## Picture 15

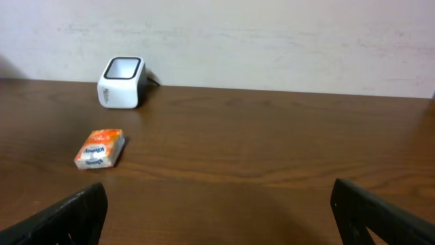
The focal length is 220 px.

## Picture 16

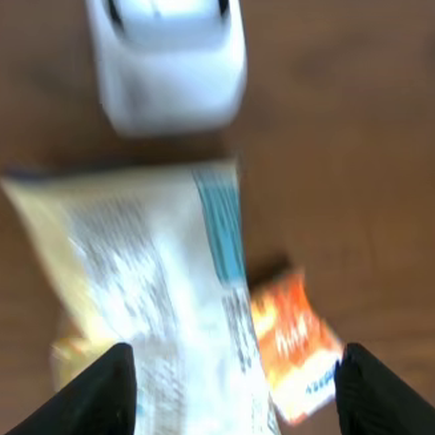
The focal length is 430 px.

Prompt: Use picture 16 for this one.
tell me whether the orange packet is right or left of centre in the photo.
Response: right

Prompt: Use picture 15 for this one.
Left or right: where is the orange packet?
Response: left

